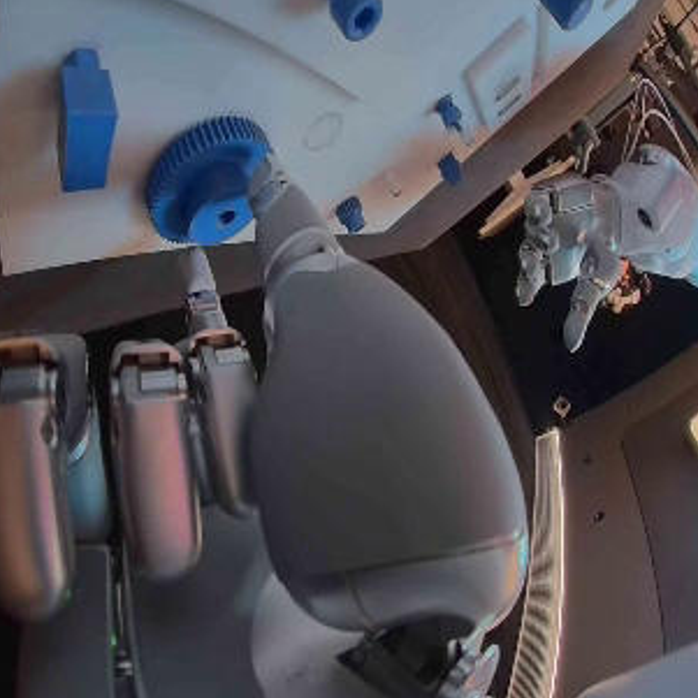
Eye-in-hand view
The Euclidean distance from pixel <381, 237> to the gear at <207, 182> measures 14.1 in.
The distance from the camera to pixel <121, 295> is 6.6 in.
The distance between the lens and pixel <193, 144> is 3.7 in.
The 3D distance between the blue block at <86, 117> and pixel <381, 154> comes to 7.7 in.
